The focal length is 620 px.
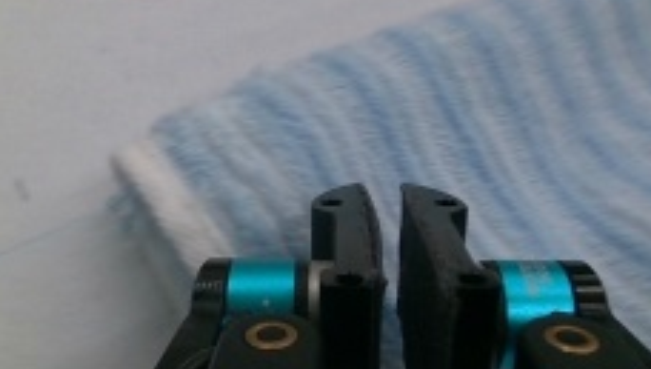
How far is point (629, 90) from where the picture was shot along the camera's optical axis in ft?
0.580

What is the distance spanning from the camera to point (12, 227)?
0.389ft

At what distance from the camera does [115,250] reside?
11.6 centimetres

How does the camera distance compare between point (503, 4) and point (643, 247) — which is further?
point (503, 4)

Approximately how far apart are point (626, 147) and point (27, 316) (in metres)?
0.148

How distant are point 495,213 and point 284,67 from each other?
5.7 centimetres

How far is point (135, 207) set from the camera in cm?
11.3

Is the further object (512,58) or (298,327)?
(512,58)

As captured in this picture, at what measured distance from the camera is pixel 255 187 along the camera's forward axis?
0.115 meters

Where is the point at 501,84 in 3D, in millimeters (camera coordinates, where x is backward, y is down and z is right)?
(-159, -25, 45)

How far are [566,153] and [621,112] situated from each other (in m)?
0.027

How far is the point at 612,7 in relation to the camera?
18.1cm

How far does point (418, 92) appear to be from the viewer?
0.145 metres

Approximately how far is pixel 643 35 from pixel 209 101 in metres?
0.133

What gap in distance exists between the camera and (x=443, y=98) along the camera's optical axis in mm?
148

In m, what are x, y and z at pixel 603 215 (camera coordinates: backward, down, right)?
(-0.142, 0.007, 0.064)

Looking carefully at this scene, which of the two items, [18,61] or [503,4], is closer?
[18,61]

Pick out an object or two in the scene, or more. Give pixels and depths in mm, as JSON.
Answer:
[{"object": "towel", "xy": [646, 153], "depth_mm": 165}]
